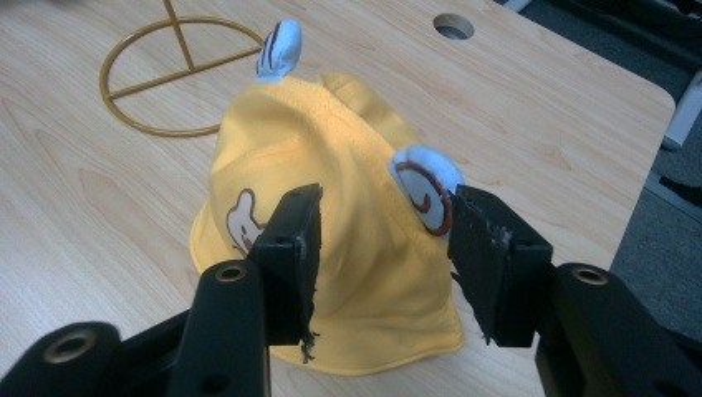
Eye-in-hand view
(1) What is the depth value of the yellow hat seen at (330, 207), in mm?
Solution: 165 mm.
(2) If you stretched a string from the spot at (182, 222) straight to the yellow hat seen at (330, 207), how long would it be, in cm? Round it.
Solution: 16 cm.
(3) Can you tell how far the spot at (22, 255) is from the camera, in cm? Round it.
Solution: 25 cm.
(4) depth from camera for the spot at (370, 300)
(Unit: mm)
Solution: 196 mm.
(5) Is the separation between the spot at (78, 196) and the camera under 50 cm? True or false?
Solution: True.
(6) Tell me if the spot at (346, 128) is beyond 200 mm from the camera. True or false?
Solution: False.
